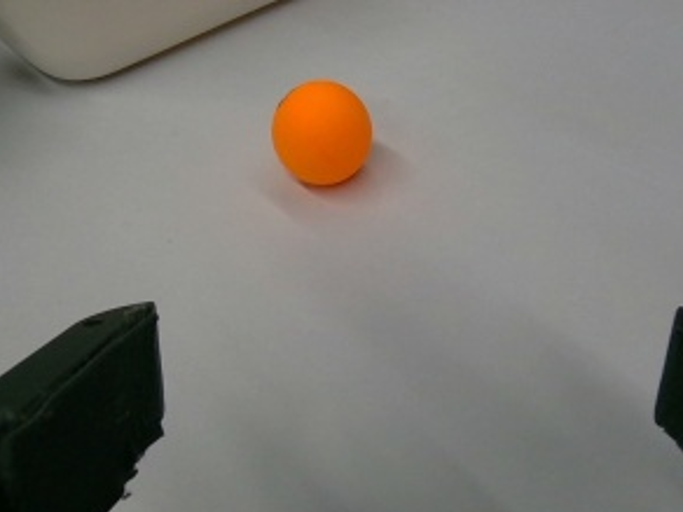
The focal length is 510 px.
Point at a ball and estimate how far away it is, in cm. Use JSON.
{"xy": [321, 132], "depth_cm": 18.8}
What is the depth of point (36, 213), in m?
0.218
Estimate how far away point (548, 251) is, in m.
0.182
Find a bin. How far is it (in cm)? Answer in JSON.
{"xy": [108, 29], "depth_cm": 26.3}
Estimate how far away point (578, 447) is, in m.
0.137
